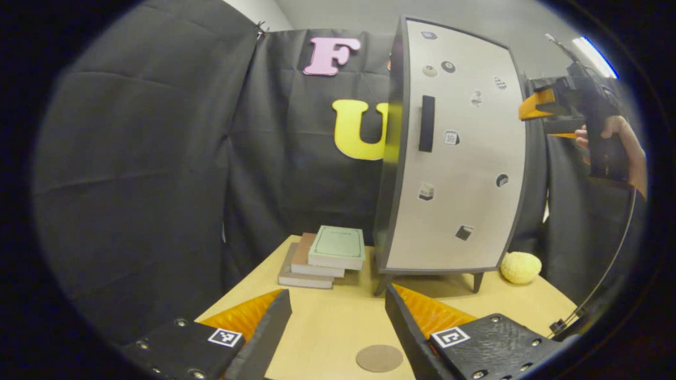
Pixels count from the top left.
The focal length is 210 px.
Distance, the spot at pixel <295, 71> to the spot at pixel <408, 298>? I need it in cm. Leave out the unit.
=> 115.2
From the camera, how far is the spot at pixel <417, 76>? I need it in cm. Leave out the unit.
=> 42.4
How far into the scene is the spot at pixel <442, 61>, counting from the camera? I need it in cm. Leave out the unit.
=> 40.7
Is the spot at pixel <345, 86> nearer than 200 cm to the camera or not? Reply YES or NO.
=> YES
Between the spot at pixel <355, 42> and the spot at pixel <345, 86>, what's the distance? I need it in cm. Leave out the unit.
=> 37.1
